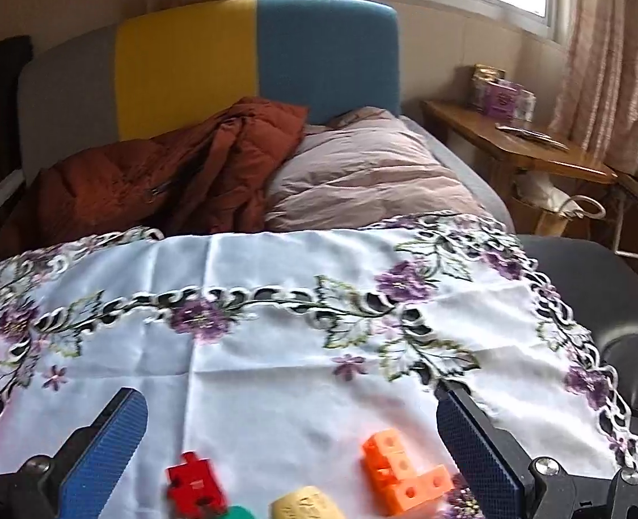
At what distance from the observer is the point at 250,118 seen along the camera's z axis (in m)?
0.634

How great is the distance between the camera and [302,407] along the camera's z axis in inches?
9.75

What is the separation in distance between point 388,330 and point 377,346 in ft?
0.076

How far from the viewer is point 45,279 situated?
1.121 ft

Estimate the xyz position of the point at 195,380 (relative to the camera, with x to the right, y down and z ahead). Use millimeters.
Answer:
(-99, 97, 258)

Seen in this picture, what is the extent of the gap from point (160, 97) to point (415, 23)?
0.877m

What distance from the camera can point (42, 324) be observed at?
0.285 meters

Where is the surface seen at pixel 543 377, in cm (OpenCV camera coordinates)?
(21.7, 10.6, 26.9)

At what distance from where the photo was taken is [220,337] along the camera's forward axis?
296mm

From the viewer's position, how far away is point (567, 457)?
0.659 feet

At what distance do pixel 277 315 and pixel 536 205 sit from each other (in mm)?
868

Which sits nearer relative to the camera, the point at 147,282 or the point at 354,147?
the point at 147,282

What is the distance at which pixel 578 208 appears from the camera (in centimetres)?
85.4

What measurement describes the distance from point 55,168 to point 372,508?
0.933 m

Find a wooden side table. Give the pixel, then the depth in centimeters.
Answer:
(521, 147), 77.6 centimeters

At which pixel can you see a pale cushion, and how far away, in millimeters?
[368, 175], 554 millimeters

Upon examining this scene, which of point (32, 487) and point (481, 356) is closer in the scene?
point (32, 487)

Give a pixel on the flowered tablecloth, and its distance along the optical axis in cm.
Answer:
(271, 346), 29.3 cm

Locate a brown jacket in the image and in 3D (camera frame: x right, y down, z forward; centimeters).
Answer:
[158, 181], at (-29.6, -15.1, 59.3)

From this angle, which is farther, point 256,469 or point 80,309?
point 80,309

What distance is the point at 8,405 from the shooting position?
0.201 m
